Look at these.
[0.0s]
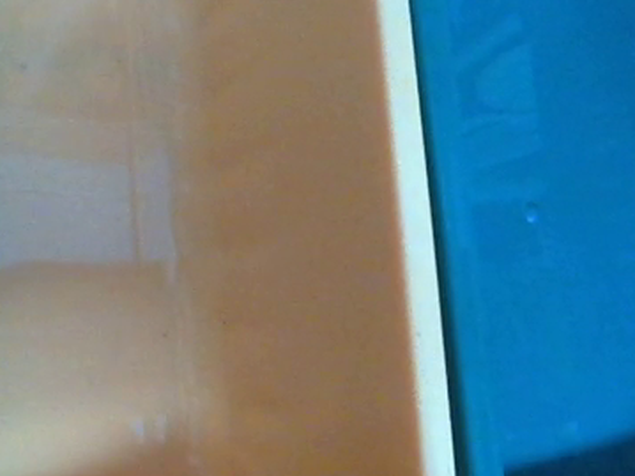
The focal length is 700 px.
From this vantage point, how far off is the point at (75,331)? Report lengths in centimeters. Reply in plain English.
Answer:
The point at (75,331) appears at a camera distance of 13.4 centimetres.
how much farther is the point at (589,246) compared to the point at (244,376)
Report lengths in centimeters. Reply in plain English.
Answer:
The camera's distance to the point at (589,246) is greater than its distance to the point at (244,376) by 7.0 centimetres.
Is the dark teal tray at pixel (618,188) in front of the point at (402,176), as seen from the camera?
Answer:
no
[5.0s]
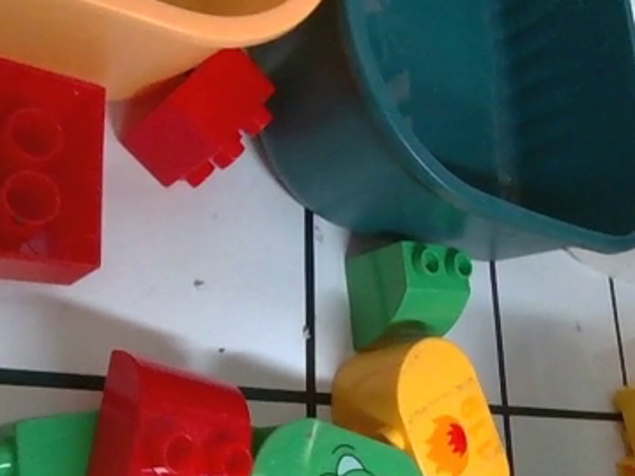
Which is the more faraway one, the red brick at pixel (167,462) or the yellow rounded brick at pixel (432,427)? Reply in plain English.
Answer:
Ranking the red brick at pixel (167,462) and the yellow rounded brick at pixel (432,427) by depth, the farther comes out as the yellow rounded brick.
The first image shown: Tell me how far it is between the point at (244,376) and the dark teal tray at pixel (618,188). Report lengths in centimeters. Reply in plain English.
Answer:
The segment joining the point at (244,376) and the dark teal tray at pixel (618,188) has a length of 13.8 centimetres.
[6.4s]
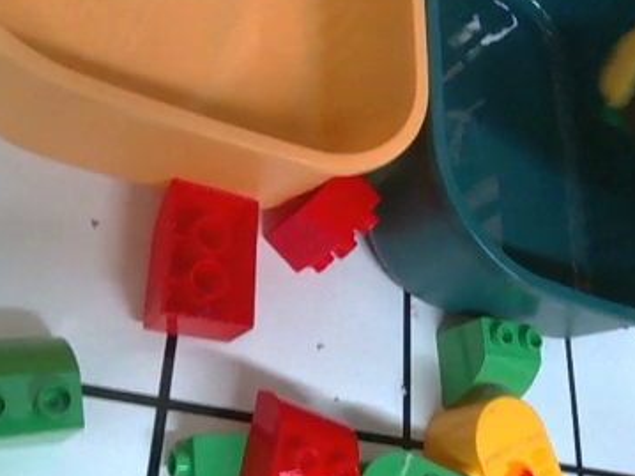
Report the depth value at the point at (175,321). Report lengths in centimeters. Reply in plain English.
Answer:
Measured from the camera, the point at (175,321) is 22.1 centimetres away.
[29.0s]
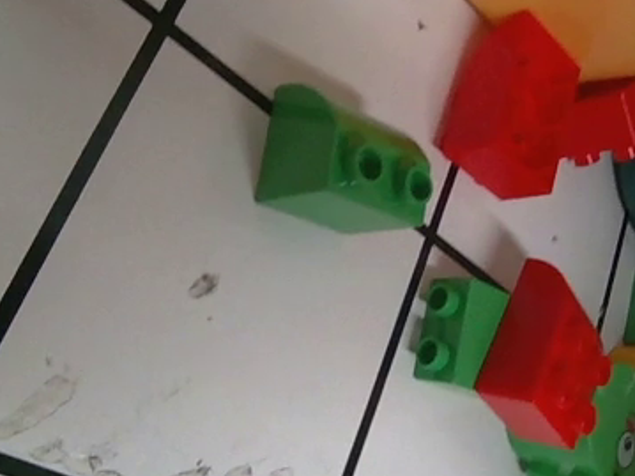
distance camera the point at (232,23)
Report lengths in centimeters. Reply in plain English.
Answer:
The z-distance from the camera to the point at (232,23) is 17.5 centimetres.
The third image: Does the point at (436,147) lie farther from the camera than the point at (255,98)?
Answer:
no
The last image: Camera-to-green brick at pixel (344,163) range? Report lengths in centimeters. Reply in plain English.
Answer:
The green brick at pixel (344,163) sits 15.5 centimetres from the camera.
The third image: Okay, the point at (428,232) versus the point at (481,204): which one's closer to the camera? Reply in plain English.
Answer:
Out of the point at (428,232) and the point at (481,204), closest to the camera is the point at (428,232).
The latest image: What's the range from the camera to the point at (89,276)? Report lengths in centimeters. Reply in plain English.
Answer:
The point at (89,276) sits 14.9 centimetres from the camera.
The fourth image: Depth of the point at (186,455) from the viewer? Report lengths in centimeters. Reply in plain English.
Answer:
The point at (186,455) sits 16.0 centimetres from the camera.
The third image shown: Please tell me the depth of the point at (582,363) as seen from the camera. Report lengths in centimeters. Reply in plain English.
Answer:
The point at (582,363) sits 34.2 centimetres from the camera.
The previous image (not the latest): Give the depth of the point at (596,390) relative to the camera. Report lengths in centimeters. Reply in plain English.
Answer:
The distance between the lens and the point at (596,390) is 34.1 centimetres.
